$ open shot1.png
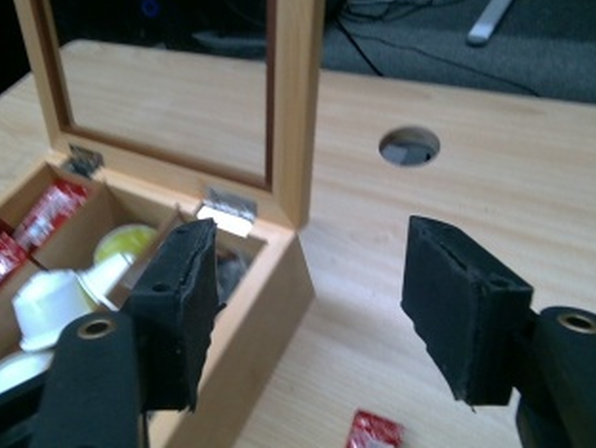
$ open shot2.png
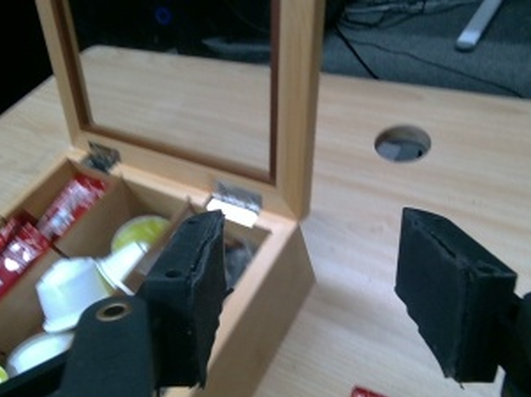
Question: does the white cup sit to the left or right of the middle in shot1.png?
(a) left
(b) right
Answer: a

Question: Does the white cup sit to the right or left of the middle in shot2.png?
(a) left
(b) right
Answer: a

